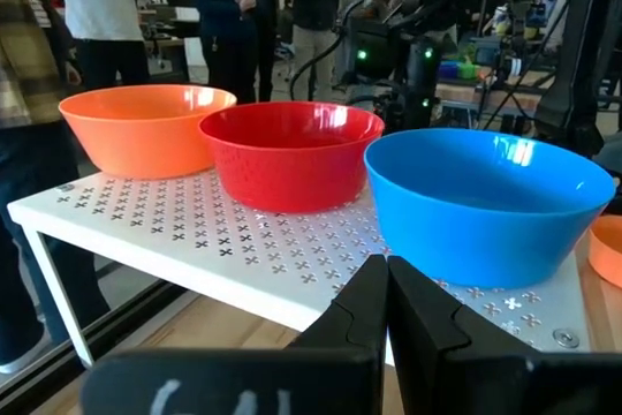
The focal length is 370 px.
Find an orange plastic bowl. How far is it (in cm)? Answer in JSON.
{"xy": [133, 122], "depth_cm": 23.9}
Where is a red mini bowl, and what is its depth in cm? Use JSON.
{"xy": [306, 159], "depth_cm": 21.5}
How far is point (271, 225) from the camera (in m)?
0.223
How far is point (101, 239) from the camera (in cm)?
20.8
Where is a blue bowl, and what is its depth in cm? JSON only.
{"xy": [491, 200], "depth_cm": 24.6}
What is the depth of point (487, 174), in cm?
24.5
